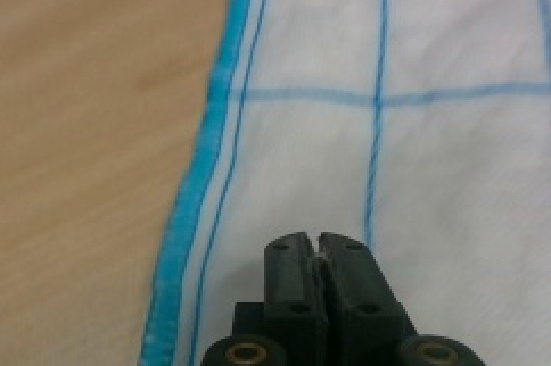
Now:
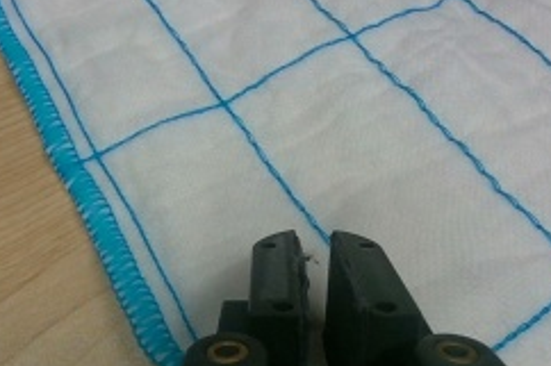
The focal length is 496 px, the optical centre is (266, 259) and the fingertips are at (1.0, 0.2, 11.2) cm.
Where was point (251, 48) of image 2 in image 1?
[440, 60]
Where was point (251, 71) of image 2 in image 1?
[424, 82]
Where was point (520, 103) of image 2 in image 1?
out of view
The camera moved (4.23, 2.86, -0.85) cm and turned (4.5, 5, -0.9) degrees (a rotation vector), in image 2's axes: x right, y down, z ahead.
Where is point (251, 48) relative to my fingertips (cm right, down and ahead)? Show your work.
In image 1: (440, 60)
Lens distortion: small
With the camera's turn undone = (440, 60) rotated by (-4.5, -5, 0.9) degrees = (391, 111)
Shift in x = 391 − 251 = 140 px
Pixels from centre = 391 − 266 = 125 px
Depth = (focal length × move right − pixels from centre × move ahead) / shift = (496 × 4.23 − 125 × (-0.85)) / 140 = (2098.08 − (-106.25)) / 140 = 2204.33 / 140 = 15.7 cm
Right of the camera = (x − centre x) × depth / focal length = (251 − 266) × 15.7 / 496 = -0.5 cm
Down from the camera = (y − centre y) × depth / focal length = (48 − 259) × 15.7 / 496 = -6.7 cm
Offset = (right, down, depth) − fingertips = (-0.5, -6.7, 15.7) − (1.0, 0.2, 11.2) = (-1.5, -6.9, 4.5) cm
Would closing now pinch that exact spot? no
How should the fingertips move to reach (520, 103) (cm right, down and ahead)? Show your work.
In image 1: out of view, so can't triangulate
Estimated depth ≈ 14.5 cm
Right of the camera = (x − centre x) × depth / focal length = (520 − 266) × 14.5 / 496 = 7.4 cm
Down from the camera = (y − centre y) × depth / focal length = (103 − 259) × 14.5 / 496 = -4.6 cm
Offset = (right, down, depth) − fingertips = (7.4, -4.6, 14.5) − (1.0, 0.2, 11.2) = (6.4, -4.8, 3.3) cm
Would closing now pinch that exact spot? no
